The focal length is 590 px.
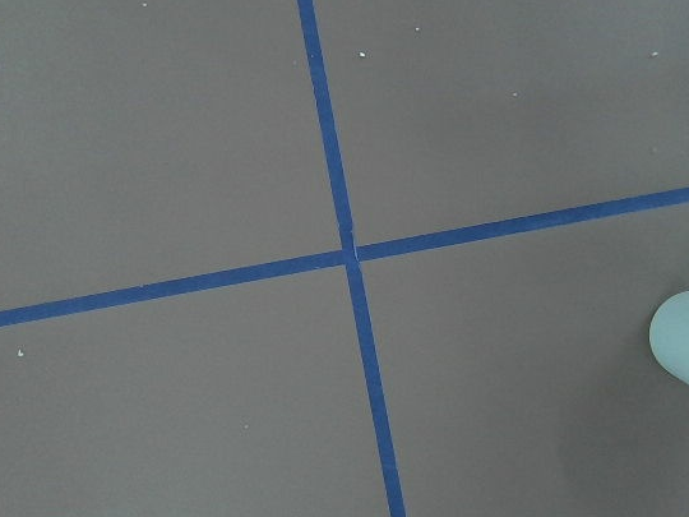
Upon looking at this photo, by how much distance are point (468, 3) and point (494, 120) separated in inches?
3.06

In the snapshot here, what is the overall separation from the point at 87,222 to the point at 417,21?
25.3 cm

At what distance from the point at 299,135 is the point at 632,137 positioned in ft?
0.713

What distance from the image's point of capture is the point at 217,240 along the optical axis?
1.282 ft

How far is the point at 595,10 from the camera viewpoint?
387 mm

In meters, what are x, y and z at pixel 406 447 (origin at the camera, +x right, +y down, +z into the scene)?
(0.041, 0.125, 0.387)

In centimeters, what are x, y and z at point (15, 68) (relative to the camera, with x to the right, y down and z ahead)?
(-21.6, -12.5, 39.4)

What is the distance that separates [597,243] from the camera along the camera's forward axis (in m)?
0.386

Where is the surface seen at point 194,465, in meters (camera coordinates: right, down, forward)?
(-0.099, 0.137, 0.390)

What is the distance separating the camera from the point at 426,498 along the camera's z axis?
387mm

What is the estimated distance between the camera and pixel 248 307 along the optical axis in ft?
1.279

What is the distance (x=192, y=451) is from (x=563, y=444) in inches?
9.66

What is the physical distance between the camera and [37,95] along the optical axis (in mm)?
394

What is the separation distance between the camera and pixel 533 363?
0.386 m

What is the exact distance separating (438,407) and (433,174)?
15.4 centimetres

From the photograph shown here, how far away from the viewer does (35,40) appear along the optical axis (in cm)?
39.4

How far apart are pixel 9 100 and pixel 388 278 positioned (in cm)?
27.5

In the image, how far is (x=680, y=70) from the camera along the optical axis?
38.5 cm
